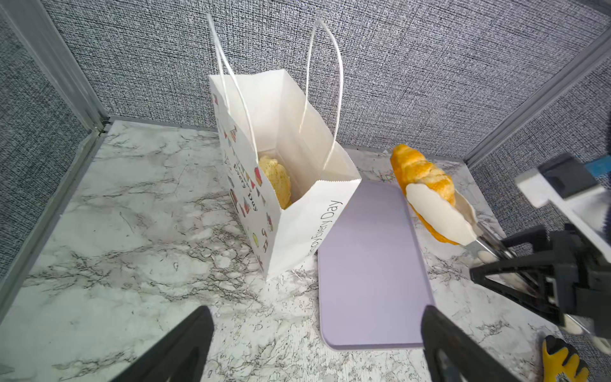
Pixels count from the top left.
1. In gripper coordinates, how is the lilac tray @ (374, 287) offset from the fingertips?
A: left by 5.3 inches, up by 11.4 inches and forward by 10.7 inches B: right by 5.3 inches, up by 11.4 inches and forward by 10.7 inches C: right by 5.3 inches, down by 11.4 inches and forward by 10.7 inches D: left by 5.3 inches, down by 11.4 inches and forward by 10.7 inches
C
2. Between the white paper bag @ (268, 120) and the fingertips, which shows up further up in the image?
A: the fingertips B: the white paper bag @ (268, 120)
B
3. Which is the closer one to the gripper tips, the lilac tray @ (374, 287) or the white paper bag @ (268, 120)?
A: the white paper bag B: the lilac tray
A
